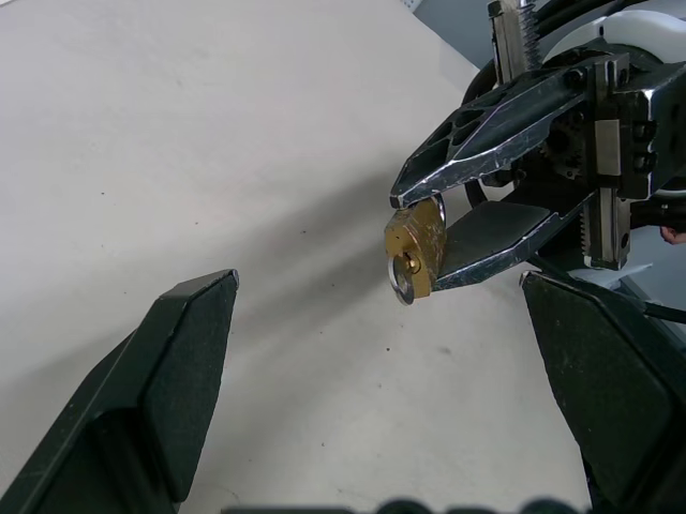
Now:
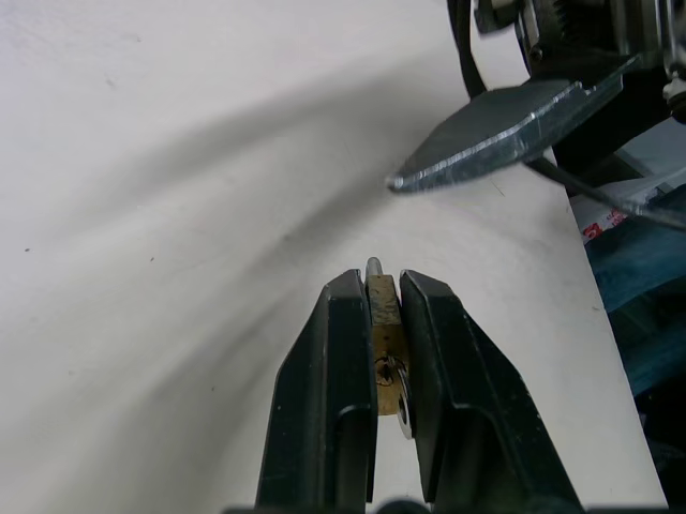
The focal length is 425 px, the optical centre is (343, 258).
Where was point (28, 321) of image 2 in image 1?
[101, 247]
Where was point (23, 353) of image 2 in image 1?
[95, 269]
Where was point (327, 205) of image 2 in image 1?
[341, 215]
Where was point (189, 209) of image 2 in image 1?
[232, 193]
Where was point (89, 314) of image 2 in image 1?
[147, 252]
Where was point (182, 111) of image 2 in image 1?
[235, 118]
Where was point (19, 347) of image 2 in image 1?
[93, 264]
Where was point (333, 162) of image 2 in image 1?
[350, 183]
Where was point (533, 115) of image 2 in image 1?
moved
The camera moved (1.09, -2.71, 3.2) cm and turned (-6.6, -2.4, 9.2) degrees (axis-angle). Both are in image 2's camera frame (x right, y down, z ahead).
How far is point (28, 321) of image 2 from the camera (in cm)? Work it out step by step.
Match in image 1: (101, 247)
Lens distortion: small
Without the rotation = (101, 247) rotated by (6.6, 2.4, -9.2) degrees = (120, 236)
Shift in x = 120 - 28 = 92 px
Pixels from centre = 120 - 343 = -223 px
Depth = (focal length * move right - pixels from centre * move ahead) / shift = (425 * 1.09 - (-223) * 3.2) / 92 = (463.25 - (-713.6)) / 92 = 1176.85 / 92 = 12.8 cm
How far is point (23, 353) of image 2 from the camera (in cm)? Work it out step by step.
Match in image 1: (95, 269)
Lens distortion: small
Without the rotation = (95, 269) rotated by (6.6, 2.4, -9.2) degrees = (120, 258)
Shift in x = 120 - 23 = 97 px
Pixels from centre = 120 - 343 = -223 px
Depth = (focal length * move right - pixels from centre * move ahead) / shift = (425 * 1.09 - (-223) * 3.2) / 97 = (463.25 - (-713.6)) / 97 = 1176.85 / 97 = 12.1 cm
